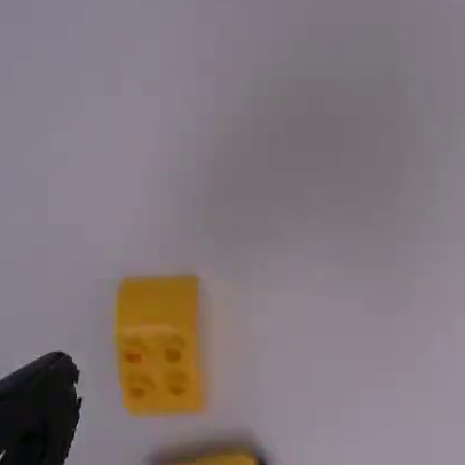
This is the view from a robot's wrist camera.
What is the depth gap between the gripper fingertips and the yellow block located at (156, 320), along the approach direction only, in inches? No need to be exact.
3 in

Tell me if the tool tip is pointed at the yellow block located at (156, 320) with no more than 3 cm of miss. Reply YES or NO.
NO

